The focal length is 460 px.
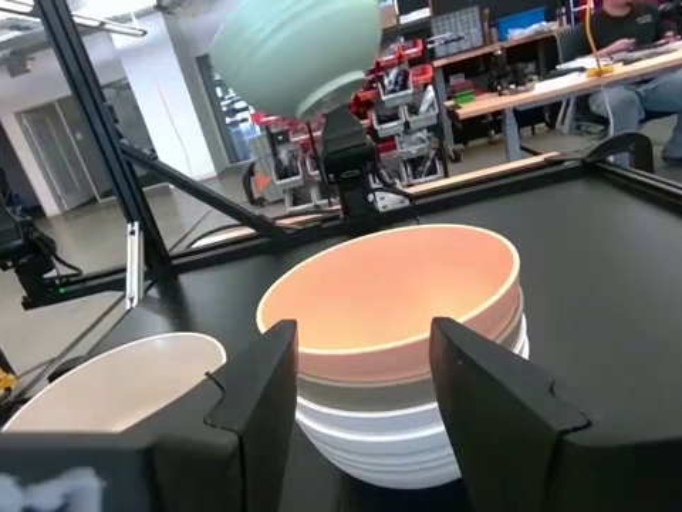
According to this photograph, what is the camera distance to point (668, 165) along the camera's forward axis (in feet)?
9.415

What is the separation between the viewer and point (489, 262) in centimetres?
28.4

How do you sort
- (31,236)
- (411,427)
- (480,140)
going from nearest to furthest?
(411,427)
(31,236)
(480,140)

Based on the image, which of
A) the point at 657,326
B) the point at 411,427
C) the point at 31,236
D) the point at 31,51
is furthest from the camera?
the point at 31,51

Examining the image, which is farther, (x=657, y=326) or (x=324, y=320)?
(x=657, y=326)

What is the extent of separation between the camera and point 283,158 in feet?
7.645

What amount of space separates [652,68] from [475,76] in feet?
3.257

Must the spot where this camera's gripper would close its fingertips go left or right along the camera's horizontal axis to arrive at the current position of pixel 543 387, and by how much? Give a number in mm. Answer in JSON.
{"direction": "right", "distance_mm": 26}

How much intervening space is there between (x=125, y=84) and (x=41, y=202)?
5.234 ft

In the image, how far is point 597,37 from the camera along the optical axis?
8.483ft

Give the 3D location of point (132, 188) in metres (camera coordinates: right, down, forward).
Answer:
(-0.344, -0.111, 0.736)

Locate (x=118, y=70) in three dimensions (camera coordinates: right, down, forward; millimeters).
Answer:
(-2429, -2021, 4848)

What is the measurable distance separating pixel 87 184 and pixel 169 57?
1698 millimetres

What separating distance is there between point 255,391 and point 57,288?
2.956ft

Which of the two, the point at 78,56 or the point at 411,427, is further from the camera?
the point at 78,56

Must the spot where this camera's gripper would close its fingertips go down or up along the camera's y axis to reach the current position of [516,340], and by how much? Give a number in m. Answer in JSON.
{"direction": "down", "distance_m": 0.025}

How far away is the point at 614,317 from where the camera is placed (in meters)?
0.392

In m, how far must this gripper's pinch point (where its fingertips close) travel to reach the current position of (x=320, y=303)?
0.215

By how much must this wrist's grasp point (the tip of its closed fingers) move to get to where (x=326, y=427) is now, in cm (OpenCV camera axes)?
(-1.3, 7.1, 13.0)

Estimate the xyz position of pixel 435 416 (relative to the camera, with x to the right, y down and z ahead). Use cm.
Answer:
(4.7, 8.0, 23.1)

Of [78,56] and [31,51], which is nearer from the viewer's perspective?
[78,56]

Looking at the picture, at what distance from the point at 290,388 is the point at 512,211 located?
64.5cm

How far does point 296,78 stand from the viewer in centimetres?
36.0

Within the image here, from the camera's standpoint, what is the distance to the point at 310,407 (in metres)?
0.238

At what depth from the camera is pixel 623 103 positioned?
2481 mm

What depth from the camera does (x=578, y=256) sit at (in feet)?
1.649

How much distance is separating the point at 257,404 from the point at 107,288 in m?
0.841
